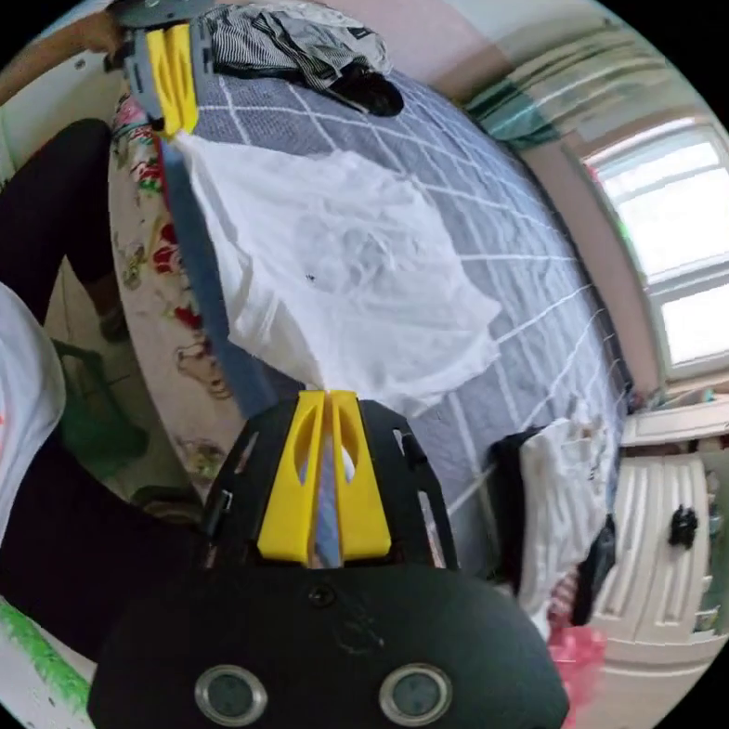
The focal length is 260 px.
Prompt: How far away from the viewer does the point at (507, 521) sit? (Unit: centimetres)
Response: 34.2cm

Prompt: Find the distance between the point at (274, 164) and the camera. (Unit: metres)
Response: 0.257m

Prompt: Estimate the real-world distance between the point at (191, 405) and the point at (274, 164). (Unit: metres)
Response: 0.291m

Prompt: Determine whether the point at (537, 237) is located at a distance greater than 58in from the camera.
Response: No

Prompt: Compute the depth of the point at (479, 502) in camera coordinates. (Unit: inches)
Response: 12.8in

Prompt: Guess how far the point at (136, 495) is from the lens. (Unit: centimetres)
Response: 39.5cm

